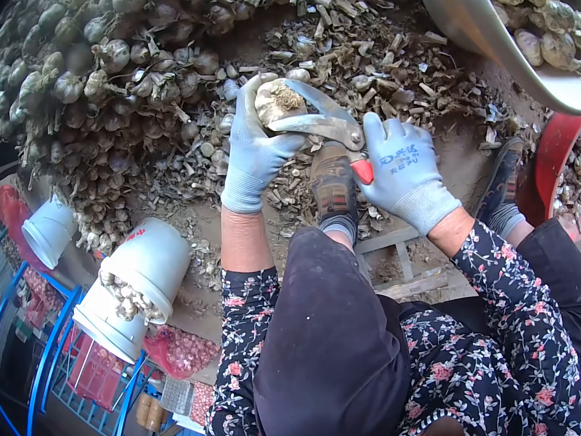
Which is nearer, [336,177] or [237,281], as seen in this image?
[237,281]

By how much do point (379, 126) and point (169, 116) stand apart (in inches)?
14.81

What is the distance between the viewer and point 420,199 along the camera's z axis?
0.245 meters

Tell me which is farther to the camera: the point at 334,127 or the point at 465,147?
the point at 465,147

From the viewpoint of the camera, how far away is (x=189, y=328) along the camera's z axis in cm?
118.7

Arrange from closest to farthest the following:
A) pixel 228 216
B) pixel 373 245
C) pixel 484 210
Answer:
pixel 228 216, pixel 484 210, pixel 373 245

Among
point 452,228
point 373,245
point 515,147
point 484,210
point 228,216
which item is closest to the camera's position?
point 452,228

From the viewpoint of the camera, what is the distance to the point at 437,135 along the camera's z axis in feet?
1.306

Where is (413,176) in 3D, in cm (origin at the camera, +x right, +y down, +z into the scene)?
(13.3, -4.6, 24.6)

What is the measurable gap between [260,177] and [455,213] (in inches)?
8.72

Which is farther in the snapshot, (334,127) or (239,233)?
(239,233)

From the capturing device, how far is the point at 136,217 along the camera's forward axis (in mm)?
713

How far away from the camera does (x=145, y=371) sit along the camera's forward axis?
270.5 centimetres

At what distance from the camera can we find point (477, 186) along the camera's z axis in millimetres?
441

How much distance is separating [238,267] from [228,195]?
0.091 meters

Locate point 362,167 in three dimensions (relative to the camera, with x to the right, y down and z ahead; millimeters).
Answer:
(83, -59, 276)

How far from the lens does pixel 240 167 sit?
26.1 cm

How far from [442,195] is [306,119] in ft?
0.568

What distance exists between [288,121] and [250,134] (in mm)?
41

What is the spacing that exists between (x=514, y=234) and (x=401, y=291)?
26.9 cm

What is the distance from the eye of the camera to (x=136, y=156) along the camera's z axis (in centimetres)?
52.7

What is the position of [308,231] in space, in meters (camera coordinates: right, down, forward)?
(0.023, 0.017, 0.322)

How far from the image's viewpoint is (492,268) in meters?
0.207
